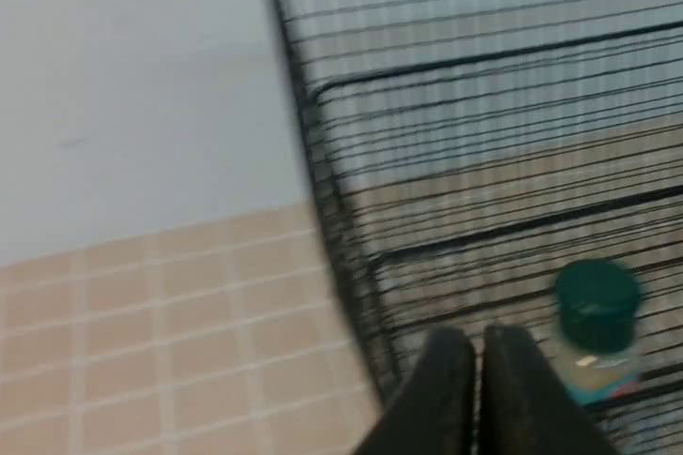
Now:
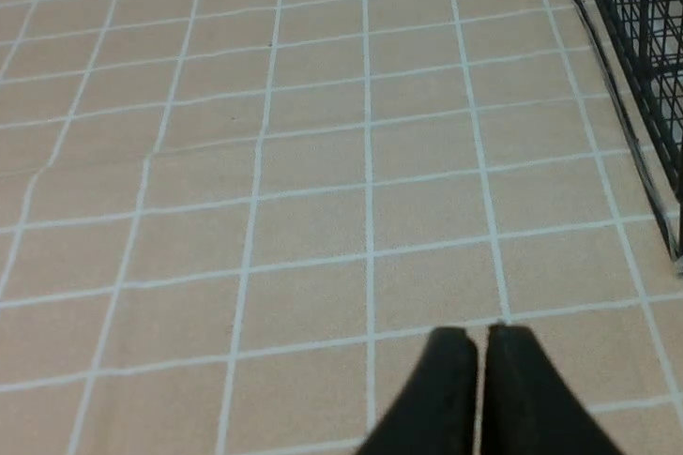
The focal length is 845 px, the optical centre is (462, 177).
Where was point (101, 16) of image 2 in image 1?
out of view
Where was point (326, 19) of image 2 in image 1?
[125, 373]
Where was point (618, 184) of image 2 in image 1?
out of view
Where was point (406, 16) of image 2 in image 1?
[202, 363]
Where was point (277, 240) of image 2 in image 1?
out of view
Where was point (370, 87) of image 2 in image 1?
[171, 449]
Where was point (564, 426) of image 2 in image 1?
on the gripper
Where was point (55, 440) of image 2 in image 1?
out of view
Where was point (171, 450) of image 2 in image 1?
out of view
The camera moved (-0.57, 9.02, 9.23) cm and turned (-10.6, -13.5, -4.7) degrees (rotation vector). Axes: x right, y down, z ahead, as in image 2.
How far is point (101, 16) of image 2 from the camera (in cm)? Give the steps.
In image 1: out of view, so can't triangulate
Estimated depth: about 47.5 cm
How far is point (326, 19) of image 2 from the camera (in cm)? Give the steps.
In image 1: (125, 373)
Lens distortion: small
Without the rotation = (125, 373) rotated by (10.6, 13.5, 4.7) degrees = (337, 188)
Disparity in y = 188 - 19 = 169 px
Pixels from centre = 188 - 177 = 11 px
Depth = (focal length * move down - pixels from centre * move ahead) / disparity = (845 * 9.02 - 11 * 9.23) / 169 = (7621.9 - 101.53) / 169 = 7520.37 / 169 = 44.5 cm
